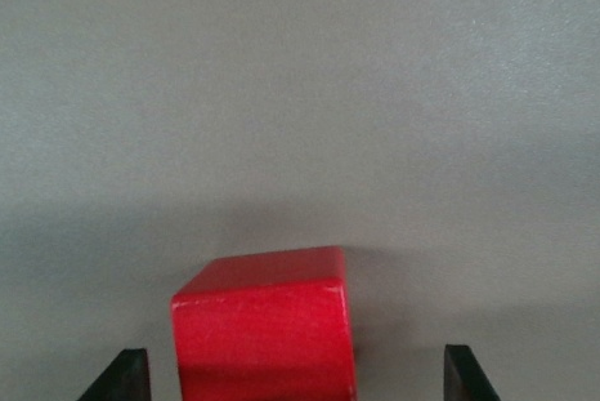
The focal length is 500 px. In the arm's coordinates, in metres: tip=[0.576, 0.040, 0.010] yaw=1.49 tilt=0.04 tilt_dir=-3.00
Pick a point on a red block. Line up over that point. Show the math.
Red block: pixel (259, 320)
Where the gripper would land: (299, 357)
Gap right in the image ~ -0.009 m
Gap up in the image ~ 0.021 m
Image right, in the arm's axes = (cos(yaw), sin(yaw)) = (cos(1.49), sin(1.49)) = (0.081, 0.997)
Image up, in the arm's axes = (-sin(yaw), cos(yaw)) = (-0.997, 0.081)
Move = gap right * image right + gap up * image up = -0.009 * (0.081, 0.997) + 0.021 * (-0.997, 0.081) = (-0.022, -0.007) m
Target = tip + move = (0.576, 0.040) + (-0.022, -0.007) = (0.554, 0.033) m
Distance to move = sqrt((-0.022)**2 + (-0.007)**2) = 0.023 m
Lined up already (within 0.02 m)? 0.023 >= 0.02, so no
